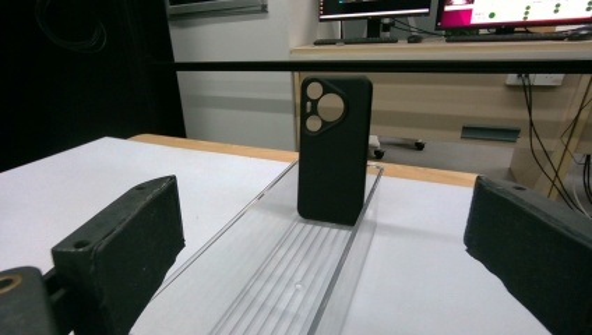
Give me the depth of the wooden desk at (447, 105). Answer "null" if you can't see it. 133.8 cm.
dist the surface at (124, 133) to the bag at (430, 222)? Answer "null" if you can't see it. null
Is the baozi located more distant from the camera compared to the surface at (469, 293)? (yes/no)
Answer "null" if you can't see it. null
How much distance separates the camera from the ribbed tray at (300, 272)? Answer "null" if you can't see it. 28.5 cm.
How far does the camera sit from the surface at (397, 293)? 25.9 cm.
Any case in view? (yes/no) Yes.
